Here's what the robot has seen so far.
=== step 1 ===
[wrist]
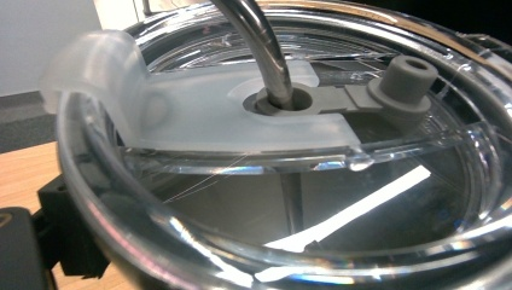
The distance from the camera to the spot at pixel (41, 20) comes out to one hundred thirty-two centimetres.
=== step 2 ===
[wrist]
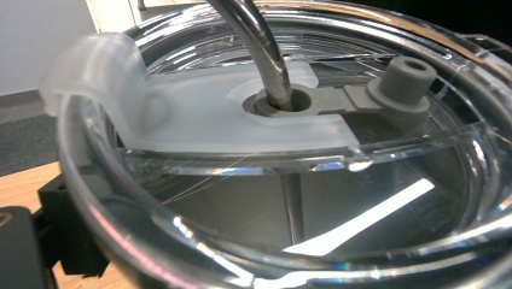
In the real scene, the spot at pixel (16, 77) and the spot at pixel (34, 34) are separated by twenty-eight centimetres, point to point.
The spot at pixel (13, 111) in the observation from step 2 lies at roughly one hundred forty-two centimetres from the camera.
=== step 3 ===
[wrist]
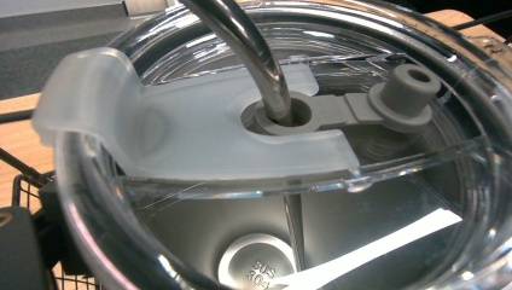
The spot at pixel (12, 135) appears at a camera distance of twenty-four centimetres.
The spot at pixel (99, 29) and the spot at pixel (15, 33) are thirty-nine centimetres apart.
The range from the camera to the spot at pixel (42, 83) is one hundred thirteen centimetres.
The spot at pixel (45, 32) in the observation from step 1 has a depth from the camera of one hundred thirty-six centimetres.
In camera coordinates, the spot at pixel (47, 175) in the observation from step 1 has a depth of thirty-six centimetres.
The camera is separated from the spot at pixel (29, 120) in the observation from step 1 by one hundred forty centimetres.
